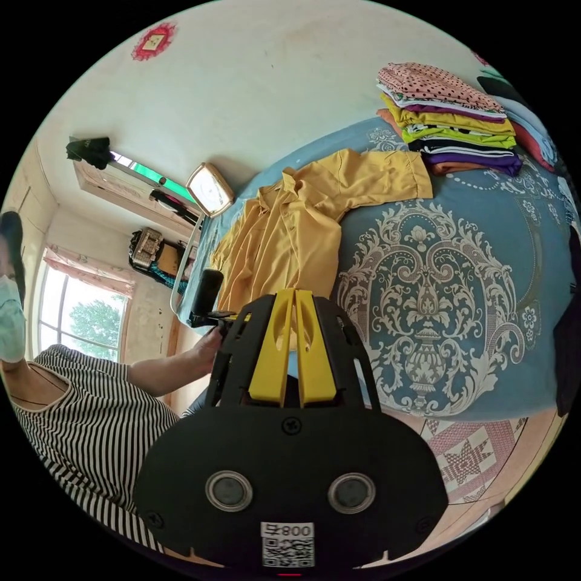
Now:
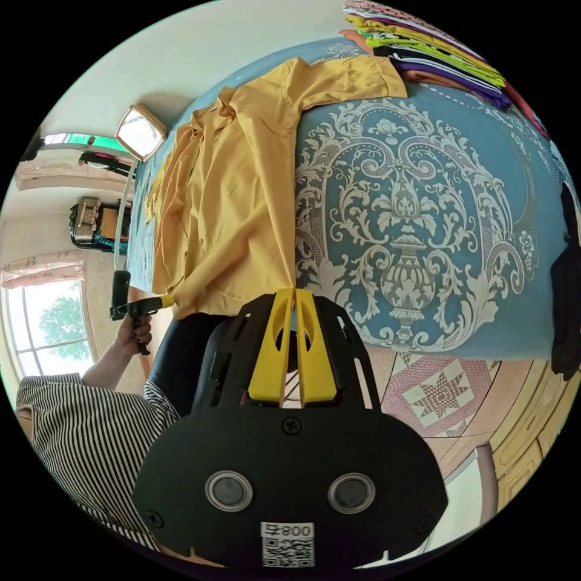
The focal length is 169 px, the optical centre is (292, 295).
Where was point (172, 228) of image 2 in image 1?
[239, 292]
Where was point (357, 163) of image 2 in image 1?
[395, 269]
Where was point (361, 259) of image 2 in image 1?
[392, 346]
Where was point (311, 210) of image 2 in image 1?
[359, 305]
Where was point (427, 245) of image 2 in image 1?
[441, 336]
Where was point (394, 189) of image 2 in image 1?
[420, 292]
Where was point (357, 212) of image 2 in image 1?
[392, 310]
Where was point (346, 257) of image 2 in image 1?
[382, 344]
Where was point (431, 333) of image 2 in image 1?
[440, 401]
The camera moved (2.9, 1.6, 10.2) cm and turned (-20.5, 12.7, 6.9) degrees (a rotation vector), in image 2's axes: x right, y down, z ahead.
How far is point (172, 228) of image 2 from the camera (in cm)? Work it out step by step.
In image 1: (239, 292)
Lens distortion: too large to triangulate
Estimated depth: about 40.9 cm
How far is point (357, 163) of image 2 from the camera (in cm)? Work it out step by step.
In image 1: (395, 269)
Lens distortion: too large to triangulate
Estimated depth: about 19.8 cm
